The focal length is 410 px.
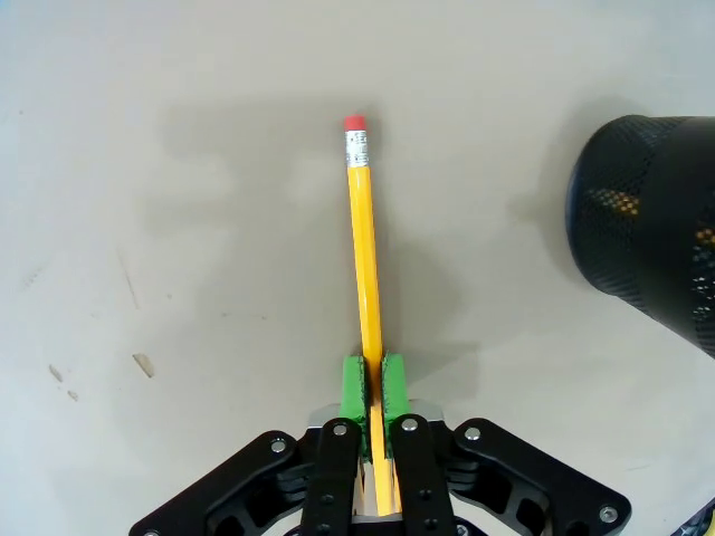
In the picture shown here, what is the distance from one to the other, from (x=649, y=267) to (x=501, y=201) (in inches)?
2.39

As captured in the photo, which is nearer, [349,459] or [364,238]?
[349,459]

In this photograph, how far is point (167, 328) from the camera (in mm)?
153

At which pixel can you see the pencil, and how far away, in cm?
[364,284], 14.2 cm

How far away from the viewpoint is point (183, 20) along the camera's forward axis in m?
0.118

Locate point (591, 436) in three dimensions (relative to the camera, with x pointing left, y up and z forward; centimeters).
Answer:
(-12.7, -8.8, 18.1)

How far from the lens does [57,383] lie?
159 millimetres

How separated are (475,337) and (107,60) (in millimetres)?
185

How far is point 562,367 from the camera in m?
0.166

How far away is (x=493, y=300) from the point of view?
0.155m

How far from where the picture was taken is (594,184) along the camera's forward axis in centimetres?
12.6

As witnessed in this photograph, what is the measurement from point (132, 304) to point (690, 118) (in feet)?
0.724

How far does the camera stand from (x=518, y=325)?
0.158 m

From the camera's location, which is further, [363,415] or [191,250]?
[191,250]

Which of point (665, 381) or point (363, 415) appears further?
point (665, 381)

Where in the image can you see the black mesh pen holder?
(655, 246)

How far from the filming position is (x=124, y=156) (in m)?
0.132

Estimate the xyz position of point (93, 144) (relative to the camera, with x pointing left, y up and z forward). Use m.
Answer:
(0.103, 0.050, 0.129)

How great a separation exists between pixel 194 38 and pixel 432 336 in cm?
14.6
